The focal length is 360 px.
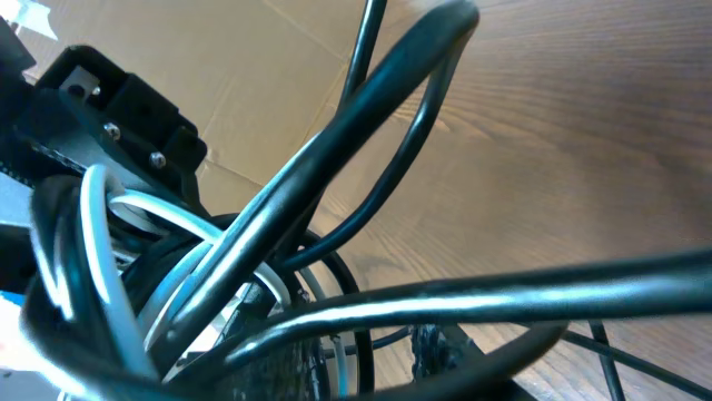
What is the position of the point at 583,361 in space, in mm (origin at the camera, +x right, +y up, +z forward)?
(163, -115, 253)

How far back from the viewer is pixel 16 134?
5.05 inches

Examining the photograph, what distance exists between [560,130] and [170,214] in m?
0.36

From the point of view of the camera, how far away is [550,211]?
0.32m

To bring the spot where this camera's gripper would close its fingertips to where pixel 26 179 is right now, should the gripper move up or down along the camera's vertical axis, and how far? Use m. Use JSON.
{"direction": "up", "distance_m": 0.041}

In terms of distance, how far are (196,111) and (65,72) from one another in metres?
0.74

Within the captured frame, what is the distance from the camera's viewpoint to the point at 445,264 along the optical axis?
0.39 meters

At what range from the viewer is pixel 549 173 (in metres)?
0.34

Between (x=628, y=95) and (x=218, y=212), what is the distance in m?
0.85

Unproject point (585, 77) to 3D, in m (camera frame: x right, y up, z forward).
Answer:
(0.227, 0.118, 0.349)

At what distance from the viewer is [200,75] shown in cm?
81.5

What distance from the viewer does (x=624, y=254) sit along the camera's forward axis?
26.1cm

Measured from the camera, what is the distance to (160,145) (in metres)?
0.17

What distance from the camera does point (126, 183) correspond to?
4.56 inches

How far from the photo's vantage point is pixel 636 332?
23.6 centimetres

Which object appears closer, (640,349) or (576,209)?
(640,349)

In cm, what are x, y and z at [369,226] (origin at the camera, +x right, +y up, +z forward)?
(2.6, -4.2, 53.8)

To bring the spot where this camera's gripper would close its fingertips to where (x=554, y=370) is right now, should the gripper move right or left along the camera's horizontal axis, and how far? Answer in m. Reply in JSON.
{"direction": "right", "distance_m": 0.150}

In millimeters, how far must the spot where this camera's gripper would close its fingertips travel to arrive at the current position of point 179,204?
67

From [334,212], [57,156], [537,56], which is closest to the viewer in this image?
[57,156]

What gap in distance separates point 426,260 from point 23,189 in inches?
14.30

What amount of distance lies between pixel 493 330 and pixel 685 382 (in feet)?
0.42

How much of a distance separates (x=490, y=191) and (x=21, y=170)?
1.213 ft

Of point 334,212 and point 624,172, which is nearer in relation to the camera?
point 624,172

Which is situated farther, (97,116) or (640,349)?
(640,349)

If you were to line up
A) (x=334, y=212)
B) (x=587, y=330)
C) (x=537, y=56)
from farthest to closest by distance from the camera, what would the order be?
1. (x=334, y=212)
2. (x=537, y=56)
3. (x=587, y=330)

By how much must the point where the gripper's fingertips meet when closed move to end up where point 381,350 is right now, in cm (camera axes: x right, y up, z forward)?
(3.3, -14.0, 32.1)
